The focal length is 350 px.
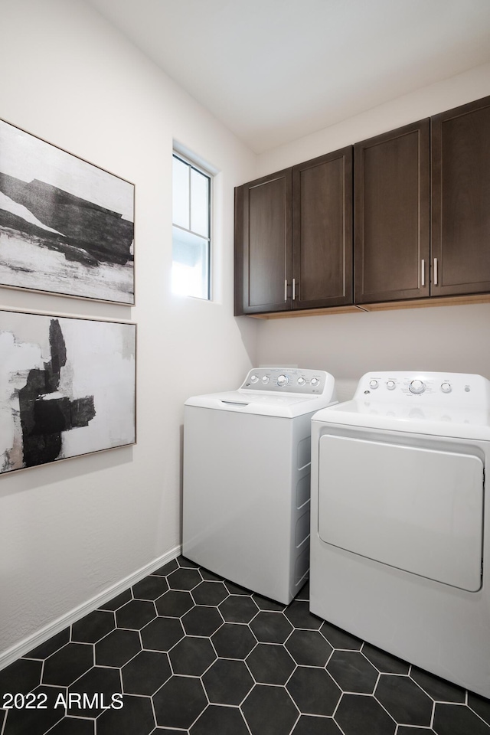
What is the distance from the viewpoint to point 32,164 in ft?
4.36

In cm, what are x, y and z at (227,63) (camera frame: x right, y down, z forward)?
(-9, -157, 183)

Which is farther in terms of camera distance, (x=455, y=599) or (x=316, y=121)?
(x=316, y=121)

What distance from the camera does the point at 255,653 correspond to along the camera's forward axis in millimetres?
1362

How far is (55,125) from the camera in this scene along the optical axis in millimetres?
1431

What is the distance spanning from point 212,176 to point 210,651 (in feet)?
8.43

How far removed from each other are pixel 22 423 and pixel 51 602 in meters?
0.76

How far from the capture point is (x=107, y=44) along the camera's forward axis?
162cm

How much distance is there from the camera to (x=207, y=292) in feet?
7.79

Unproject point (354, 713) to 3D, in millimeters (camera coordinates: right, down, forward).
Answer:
(348, 1105, 1132)

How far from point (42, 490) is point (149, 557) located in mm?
755

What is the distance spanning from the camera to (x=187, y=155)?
214 centimetres

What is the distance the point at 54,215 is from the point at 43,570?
142 cm

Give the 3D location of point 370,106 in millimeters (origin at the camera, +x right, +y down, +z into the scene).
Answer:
(753, -1568, 2135)

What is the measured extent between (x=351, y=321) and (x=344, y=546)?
4.50ft

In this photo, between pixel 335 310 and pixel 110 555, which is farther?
pixel 335 310

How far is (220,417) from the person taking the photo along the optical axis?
1.82 meters

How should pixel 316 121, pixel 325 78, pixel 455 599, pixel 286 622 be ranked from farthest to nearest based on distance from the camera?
pixel 316 121
pixel 325 78
pixel 286 622
pixel 455 599

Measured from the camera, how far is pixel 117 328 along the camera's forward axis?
5.40 ft

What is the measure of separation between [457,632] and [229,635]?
851 millimetres

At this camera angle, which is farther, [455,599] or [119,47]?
[119,47]

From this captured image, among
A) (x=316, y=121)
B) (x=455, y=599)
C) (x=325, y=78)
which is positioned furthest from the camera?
(x=316, y=121)

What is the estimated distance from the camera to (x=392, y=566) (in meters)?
1.34
